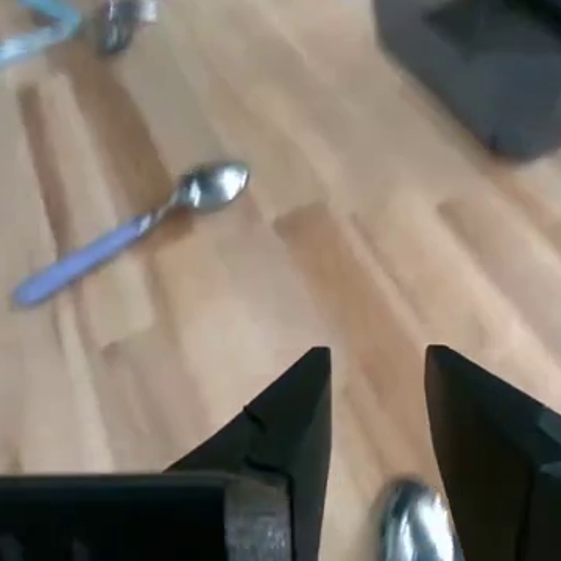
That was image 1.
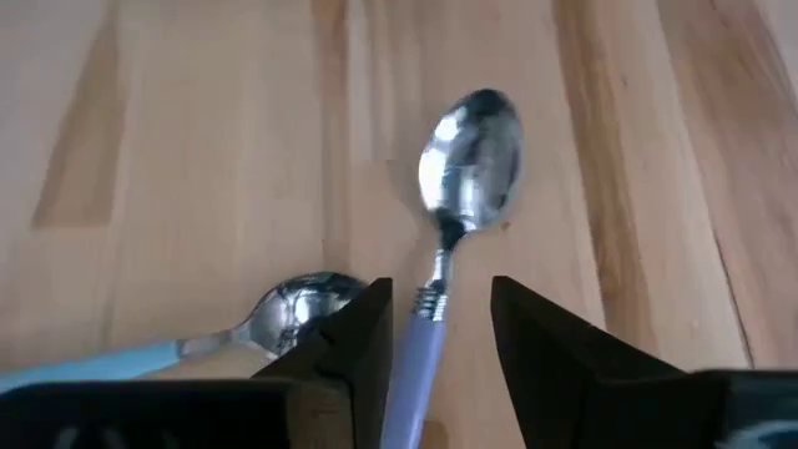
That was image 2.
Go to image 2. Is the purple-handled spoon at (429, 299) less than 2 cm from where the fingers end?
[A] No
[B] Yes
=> [A] No
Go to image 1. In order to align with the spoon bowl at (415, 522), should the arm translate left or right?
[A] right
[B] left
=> [A] right
